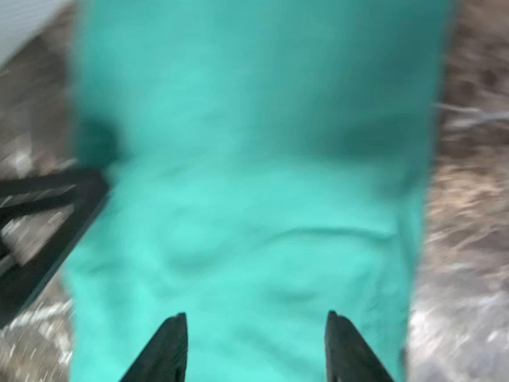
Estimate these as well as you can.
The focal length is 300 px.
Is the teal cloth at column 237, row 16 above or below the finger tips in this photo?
above
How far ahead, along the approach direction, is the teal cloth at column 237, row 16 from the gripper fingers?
approx. 0.095 m
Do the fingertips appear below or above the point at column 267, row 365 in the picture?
above
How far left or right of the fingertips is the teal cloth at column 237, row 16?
left: 0.009 m
